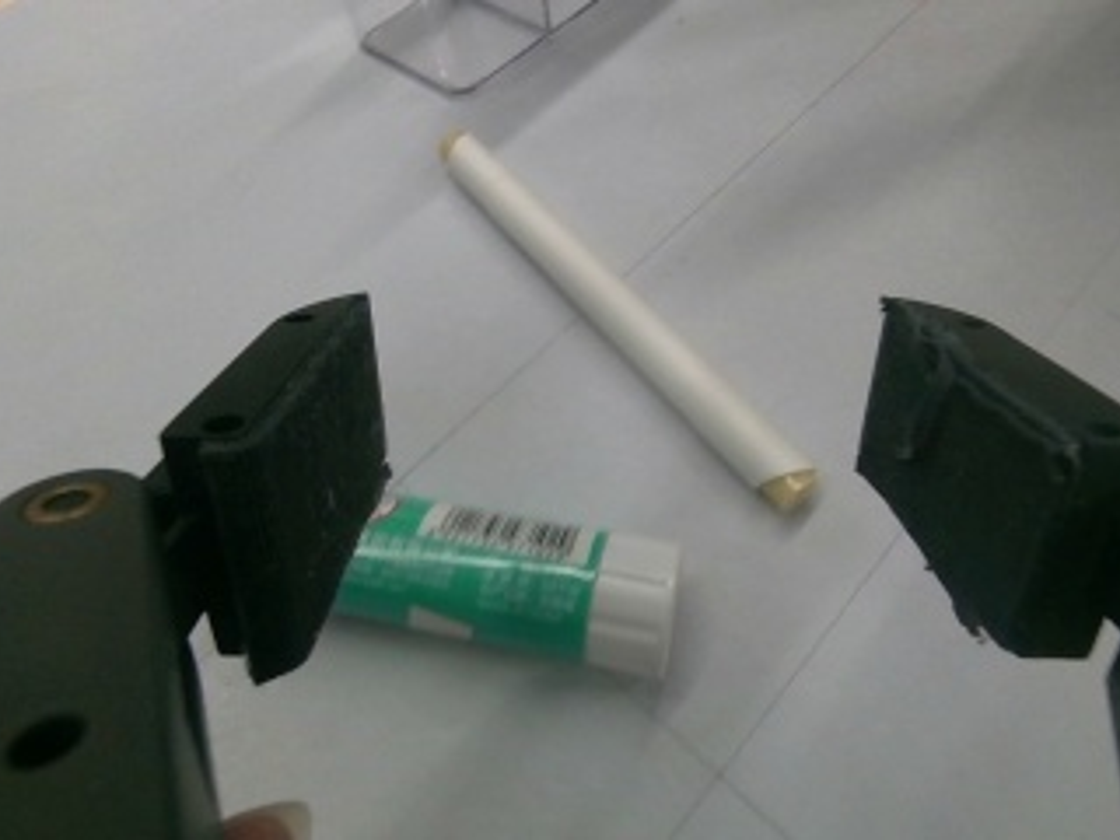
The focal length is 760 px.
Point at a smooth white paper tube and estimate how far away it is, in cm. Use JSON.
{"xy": [621, 323], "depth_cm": 18.3}
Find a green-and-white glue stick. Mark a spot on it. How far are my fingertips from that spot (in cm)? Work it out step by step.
Where the fingertips would meet: pixel (607, 387), depth ≈ 10.8 cm
Green-and-white glue stick: pixel (523, 579), depth ≈ 13.7 cm
Forward = object depth - fingertip depth = 13.7 - 10.8 = 2.9 cm
Right of the fingertips ≈ -1.4 cm
Down from the fingertips ≈ 3.3 cm
Straight-line distance = √(forward² + right² + down²) = √(2.9² + (-1.4)² + 3.3²) = 4.6 cm
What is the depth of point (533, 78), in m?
0.251
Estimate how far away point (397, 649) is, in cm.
15.7
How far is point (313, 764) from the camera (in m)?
0.147
